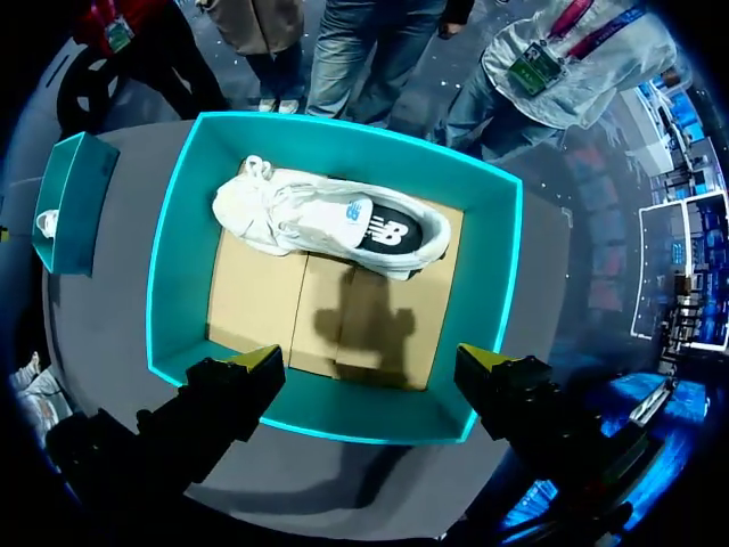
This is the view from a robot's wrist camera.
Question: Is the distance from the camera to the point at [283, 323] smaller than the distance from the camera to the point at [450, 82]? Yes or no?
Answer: yes

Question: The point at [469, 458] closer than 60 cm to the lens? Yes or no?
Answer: yes

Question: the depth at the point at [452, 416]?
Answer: 23.5 cm

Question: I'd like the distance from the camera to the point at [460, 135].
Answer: 77.1 cm

